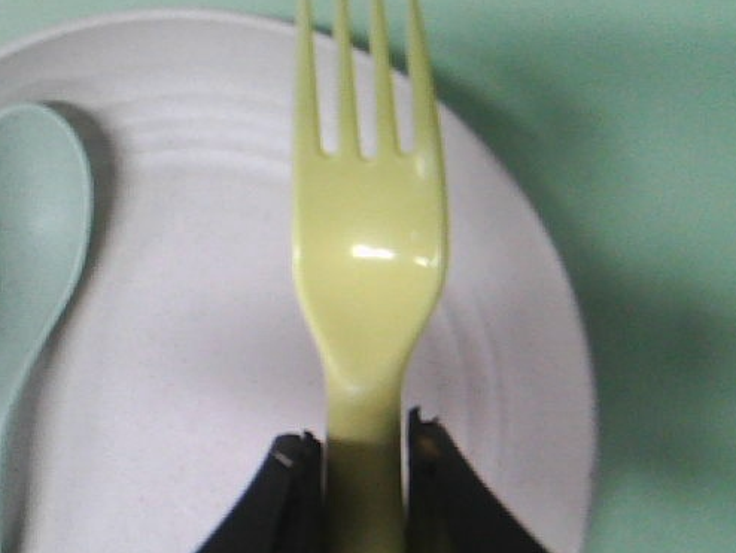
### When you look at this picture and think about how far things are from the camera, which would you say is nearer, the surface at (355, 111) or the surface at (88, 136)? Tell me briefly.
It looks like the surface at (355, 111) is nearer.

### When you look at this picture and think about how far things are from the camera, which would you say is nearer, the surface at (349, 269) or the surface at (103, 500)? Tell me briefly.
It looks like the surface at (349, 269) is nearer.

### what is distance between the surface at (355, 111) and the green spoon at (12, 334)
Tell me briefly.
Looks like 140 mm.

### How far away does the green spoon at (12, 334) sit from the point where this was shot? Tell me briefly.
The camera is 208 mm from the green spoon at (12, 334).

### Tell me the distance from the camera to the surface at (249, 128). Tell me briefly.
Around 211 mm.

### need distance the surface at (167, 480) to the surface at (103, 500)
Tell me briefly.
I get 20 mm.

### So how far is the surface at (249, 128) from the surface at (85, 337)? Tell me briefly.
It comes to 79 mm.

